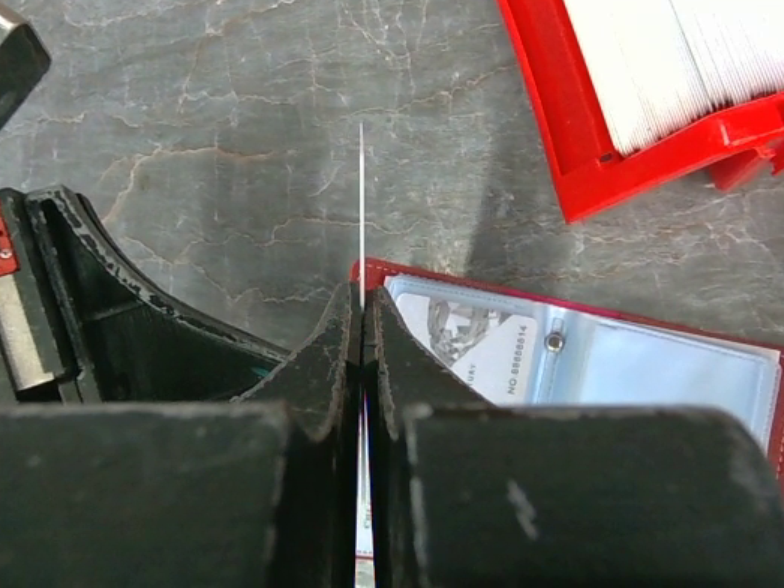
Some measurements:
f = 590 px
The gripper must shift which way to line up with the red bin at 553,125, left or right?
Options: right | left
right
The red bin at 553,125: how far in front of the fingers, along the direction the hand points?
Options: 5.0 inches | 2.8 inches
2.8 inches
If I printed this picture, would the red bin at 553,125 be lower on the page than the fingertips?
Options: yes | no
no
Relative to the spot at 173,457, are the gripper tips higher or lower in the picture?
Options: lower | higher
higher
